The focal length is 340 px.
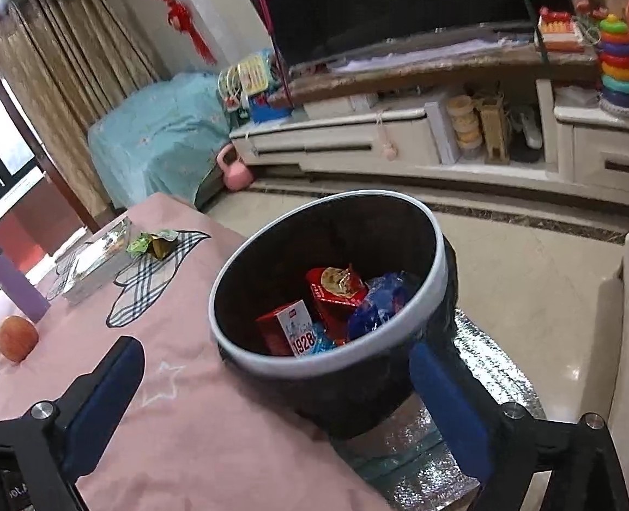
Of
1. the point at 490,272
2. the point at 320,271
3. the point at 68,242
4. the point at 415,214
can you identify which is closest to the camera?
the point at 415,214

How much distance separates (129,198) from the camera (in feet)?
6.319

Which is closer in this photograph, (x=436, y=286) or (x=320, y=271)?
(x=436, y=286)

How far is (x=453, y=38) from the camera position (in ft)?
2.782

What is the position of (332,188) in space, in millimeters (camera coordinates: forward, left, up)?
(1476, -82, 298)

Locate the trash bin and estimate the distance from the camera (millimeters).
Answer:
(331,306), 342 millimeters

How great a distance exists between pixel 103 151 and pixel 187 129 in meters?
0.763

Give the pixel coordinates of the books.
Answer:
(93,265)

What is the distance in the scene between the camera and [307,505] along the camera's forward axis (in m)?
0.162

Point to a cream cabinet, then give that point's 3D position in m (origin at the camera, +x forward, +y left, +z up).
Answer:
[404, 142], at (1.063, -0.311, 0.376)

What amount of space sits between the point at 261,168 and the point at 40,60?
1961 millimetres

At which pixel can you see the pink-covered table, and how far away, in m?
[180, 442], 0.219 m

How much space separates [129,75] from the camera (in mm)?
2105

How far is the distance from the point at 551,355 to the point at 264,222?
4.113 ft

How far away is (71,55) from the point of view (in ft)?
5.564

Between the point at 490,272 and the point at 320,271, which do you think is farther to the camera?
the point at 490,272

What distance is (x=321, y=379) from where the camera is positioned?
19.8 cm

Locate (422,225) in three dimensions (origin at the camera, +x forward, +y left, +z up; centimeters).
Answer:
(27.5, -9.2, 2.4)

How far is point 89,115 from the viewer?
1.962m

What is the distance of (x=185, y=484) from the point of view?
7.43 inches

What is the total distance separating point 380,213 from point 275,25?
132.0 cm

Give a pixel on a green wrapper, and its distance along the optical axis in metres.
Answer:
(151, 244), 0.445 metres
